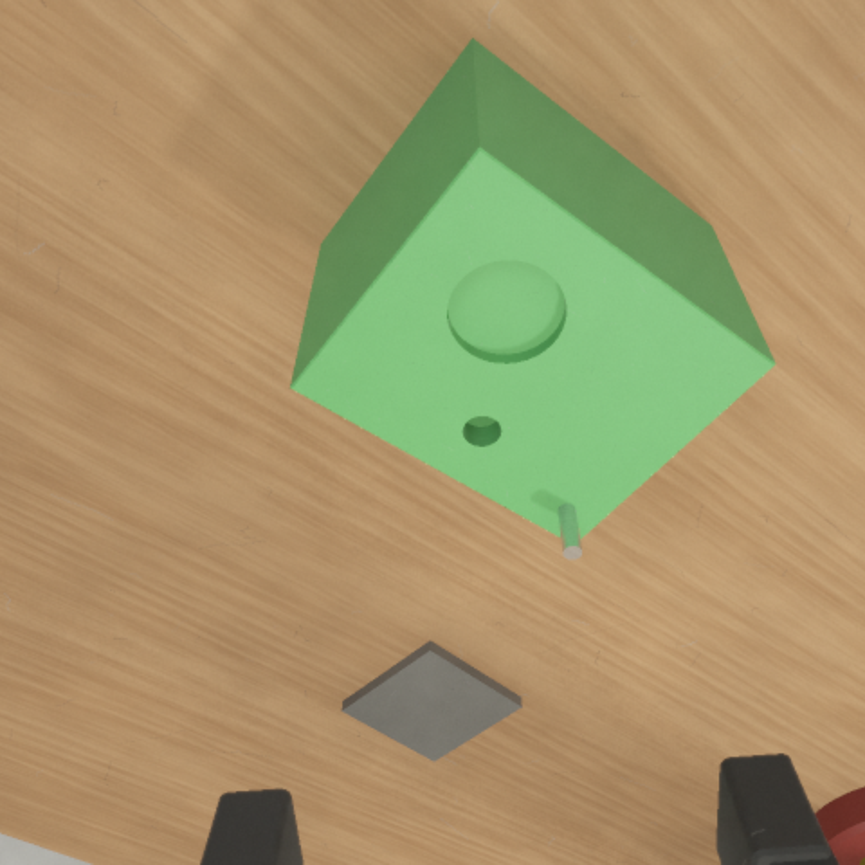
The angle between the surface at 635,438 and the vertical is 90°.
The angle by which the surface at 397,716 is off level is 0°.
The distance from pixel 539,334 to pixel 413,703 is 24 cm.
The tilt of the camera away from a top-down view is 38°.
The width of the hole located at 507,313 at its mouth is 3 cm.
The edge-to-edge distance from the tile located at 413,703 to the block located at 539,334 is 14 cm.
